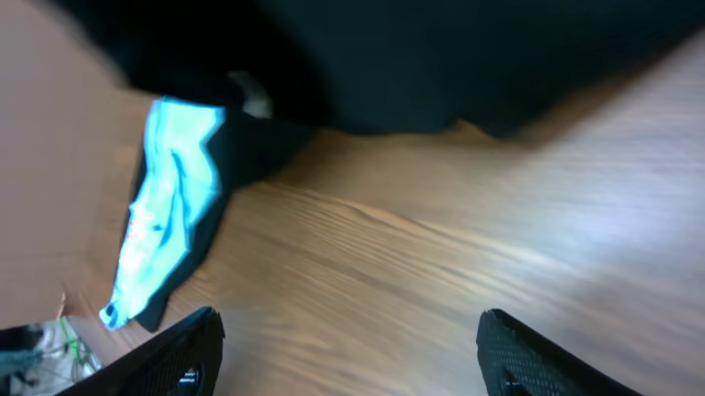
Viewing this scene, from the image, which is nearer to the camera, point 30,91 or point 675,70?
point 675,70

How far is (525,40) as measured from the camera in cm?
30.7

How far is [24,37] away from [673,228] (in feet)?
3.20

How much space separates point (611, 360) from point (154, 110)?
747 mm

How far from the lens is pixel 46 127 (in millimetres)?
714

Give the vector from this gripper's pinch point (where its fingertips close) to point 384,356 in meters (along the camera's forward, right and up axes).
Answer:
(0.269, 0.037, -0.129)

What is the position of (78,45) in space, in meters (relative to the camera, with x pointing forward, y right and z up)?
(0.722, -0.553, 0.309)

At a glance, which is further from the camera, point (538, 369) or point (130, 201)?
point (130, 201)

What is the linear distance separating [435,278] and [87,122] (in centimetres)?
80.6

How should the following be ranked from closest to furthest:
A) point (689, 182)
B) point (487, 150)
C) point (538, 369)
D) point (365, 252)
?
1. point (538, 369)
2. point (689, 182)
3. point (487, 150)
4. point (365, 252)

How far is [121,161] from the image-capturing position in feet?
2.54

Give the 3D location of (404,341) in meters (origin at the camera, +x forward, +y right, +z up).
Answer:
(0.355, 0.055, -0.145)

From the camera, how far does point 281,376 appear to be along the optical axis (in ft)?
1.44

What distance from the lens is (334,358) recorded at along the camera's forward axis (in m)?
0.40

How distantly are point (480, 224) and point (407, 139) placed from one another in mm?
121

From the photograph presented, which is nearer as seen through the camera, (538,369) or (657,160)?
(538,369)

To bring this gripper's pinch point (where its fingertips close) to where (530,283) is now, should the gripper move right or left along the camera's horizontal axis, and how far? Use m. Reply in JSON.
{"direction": "right", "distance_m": 0.153}

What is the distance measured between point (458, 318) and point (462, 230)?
0.08 metres

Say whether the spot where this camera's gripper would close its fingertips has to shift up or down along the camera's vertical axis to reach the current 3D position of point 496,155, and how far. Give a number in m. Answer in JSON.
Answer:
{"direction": "up", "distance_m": 0.073}

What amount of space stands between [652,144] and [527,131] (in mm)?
89

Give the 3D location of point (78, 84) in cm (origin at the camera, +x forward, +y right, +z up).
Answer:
(73.6, -56.3, 23.4)

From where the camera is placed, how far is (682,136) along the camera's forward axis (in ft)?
0.85

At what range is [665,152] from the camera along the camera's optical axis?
26.2 centimetres

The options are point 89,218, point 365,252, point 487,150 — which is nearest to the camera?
point 487,150

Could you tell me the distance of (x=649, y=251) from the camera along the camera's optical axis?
0.26 meters

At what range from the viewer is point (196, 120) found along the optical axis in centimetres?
59.3

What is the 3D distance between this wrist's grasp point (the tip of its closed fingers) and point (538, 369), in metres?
0.05
